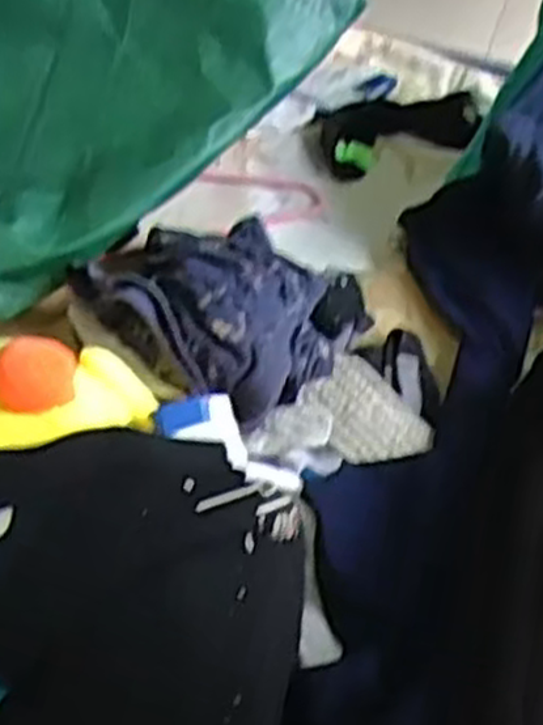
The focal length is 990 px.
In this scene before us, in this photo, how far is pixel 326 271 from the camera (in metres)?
0.773

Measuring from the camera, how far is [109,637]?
1.527 feet

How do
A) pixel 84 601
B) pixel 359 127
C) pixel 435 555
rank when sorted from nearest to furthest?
pixel 84 601 → pixel 435 555 → pixel 359 127

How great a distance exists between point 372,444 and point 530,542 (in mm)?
124

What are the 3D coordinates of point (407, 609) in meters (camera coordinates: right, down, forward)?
(0.083, 0.150, 0.587)

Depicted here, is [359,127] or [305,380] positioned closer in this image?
[305,380]

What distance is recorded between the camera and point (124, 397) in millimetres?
628

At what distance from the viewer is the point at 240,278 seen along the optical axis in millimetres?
693

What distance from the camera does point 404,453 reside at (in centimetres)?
67.2

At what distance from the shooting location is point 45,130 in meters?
0.723

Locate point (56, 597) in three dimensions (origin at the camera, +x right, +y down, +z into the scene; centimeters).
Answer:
(-10.4, 11.4, 46.4)

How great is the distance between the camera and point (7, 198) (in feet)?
2.242

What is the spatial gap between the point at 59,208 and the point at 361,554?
32.1 centimetres

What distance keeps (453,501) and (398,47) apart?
452mm

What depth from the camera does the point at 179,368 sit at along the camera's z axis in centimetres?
64.7

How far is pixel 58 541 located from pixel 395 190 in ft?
1.497

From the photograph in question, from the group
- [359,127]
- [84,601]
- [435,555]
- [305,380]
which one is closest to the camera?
[84,601]

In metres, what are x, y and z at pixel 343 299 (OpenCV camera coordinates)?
(0.051, -0.043, 0.727)

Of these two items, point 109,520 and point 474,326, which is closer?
point 109,520

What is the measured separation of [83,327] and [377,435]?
0.216 metres

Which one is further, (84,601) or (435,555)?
(435,555)

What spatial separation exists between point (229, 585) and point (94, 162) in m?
0.358

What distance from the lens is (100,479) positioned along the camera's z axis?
482 mm
